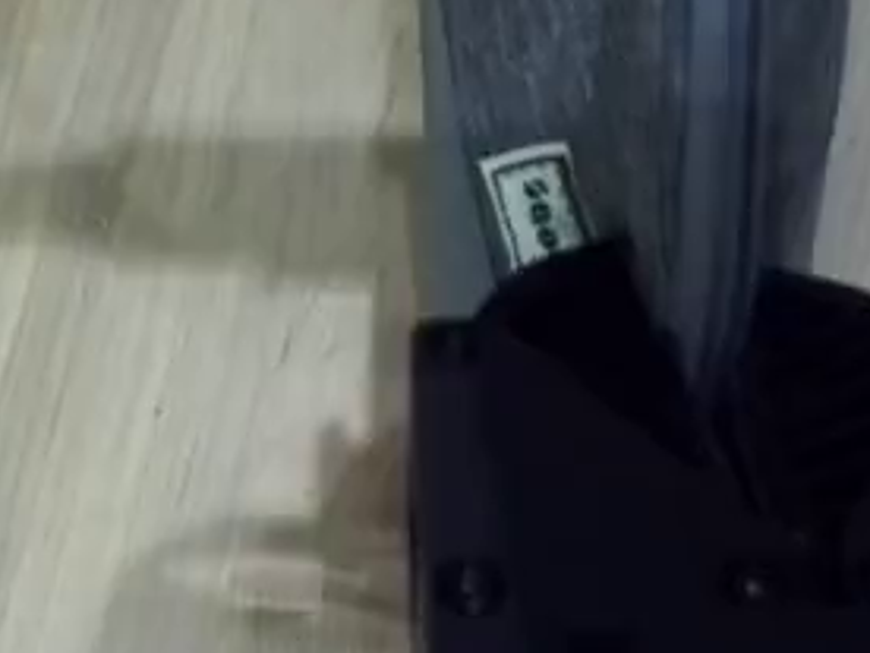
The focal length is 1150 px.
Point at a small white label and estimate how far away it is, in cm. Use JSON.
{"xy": [527, 178], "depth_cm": 21.6}
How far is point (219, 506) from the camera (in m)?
0.253
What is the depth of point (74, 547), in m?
0.252
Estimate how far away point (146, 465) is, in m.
0.253
